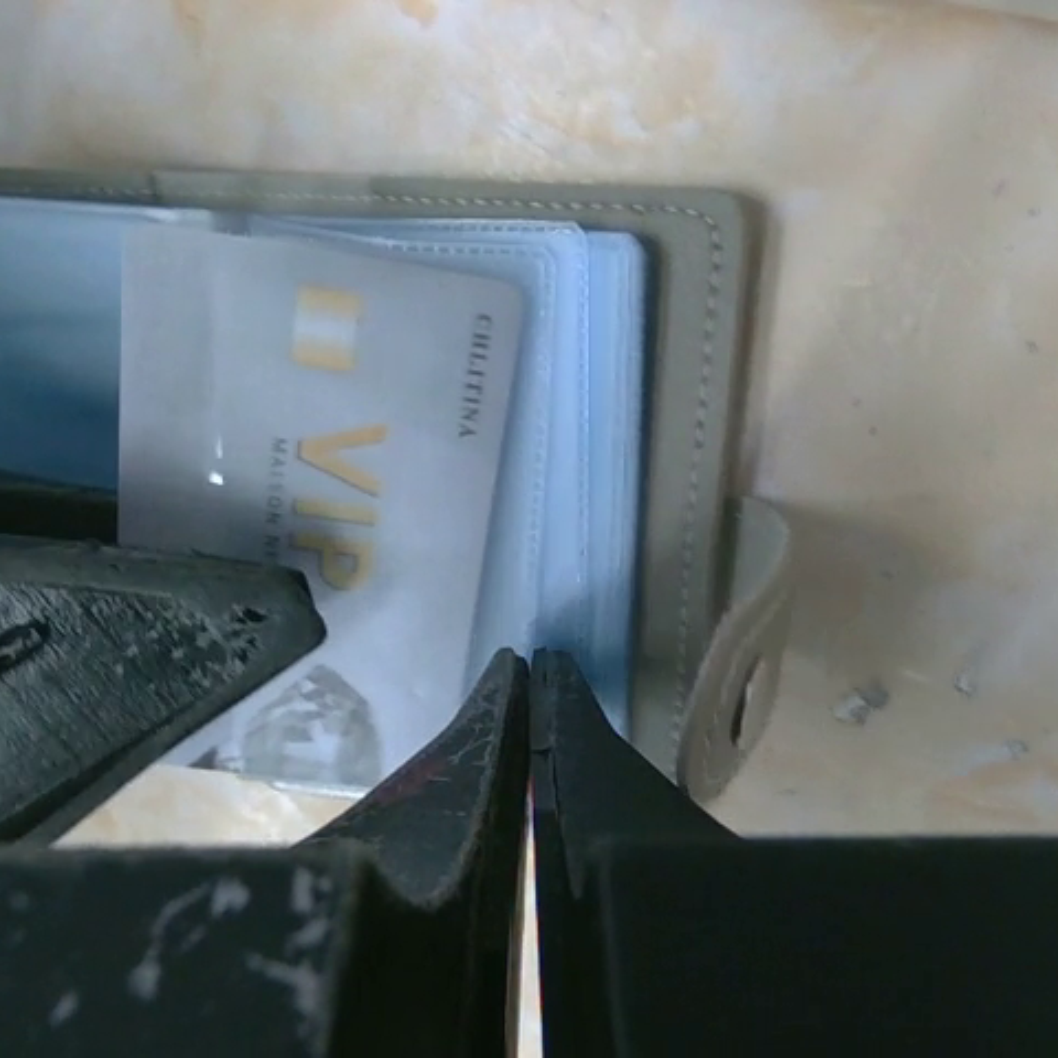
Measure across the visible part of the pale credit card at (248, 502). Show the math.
Real size ~ 5.5 cm
Endpoints: (119, 484), (485, 537)
Size in the image = sqrt((485 - 119)**2 + (537 - 484)**2) = 370 px
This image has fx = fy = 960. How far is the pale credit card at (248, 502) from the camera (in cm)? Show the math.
Distance = focal length * real size / size in the image = 960 * 5.5 / 370 = 14.3 cm
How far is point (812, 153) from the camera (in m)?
0.121
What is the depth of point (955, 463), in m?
0.124
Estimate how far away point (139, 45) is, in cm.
16.2
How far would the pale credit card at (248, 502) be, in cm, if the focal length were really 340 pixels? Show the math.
Distance = focal length * real size / size in the image = 340 * 5.5 / 370 = 5.1 cm
